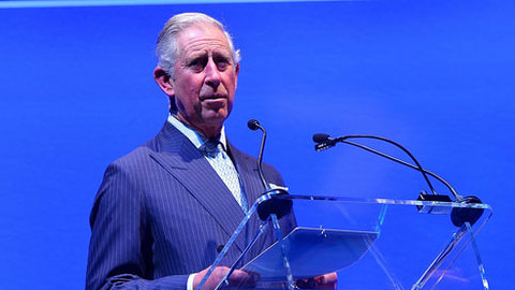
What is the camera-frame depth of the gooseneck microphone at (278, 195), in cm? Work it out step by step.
Opposite edges: (255, 119), (266, 221)
Physical size parallel to the image plane ≈ 20.7 cm
Size in pixels = sqrt((266 - 255)^2 + (221 - 119)^2) = 103 px
Focal length ≈ 3260 px
Distance = focal length * physical size / size in pixels = 3260 * 20.7 / 103 = 655.2 cm
